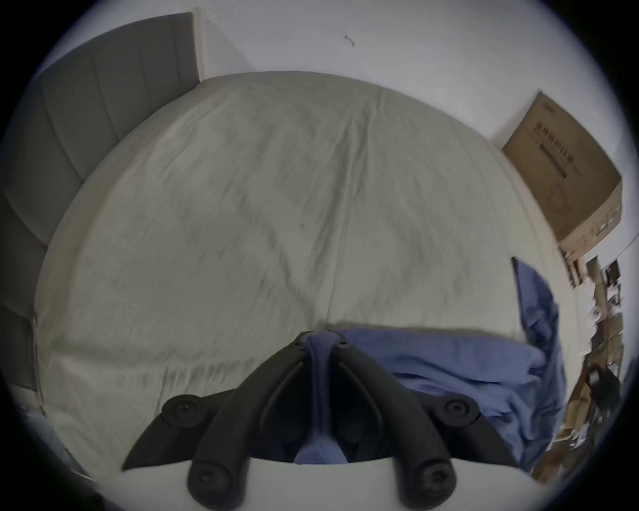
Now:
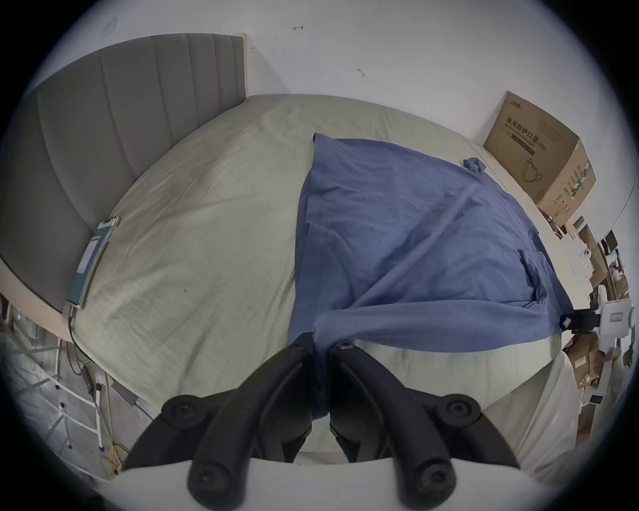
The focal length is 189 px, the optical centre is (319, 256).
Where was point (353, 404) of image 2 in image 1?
on the gripper
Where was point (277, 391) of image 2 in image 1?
on the gripper
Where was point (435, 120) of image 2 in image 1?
[448, 111]
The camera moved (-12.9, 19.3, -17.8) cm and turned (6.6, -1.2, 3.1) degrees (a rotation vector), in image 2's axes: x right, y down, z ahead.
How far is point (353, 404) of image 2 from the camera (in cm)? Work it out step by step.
In image 1: it moves with the camera, so can't triangulate
Depth by eye ≈ 6.3 cm
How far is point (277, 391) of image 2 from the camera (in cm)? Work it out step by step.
In image 1: it moves with the camera, so can't triangulate
Depth by eye ≈ 5.7 cm
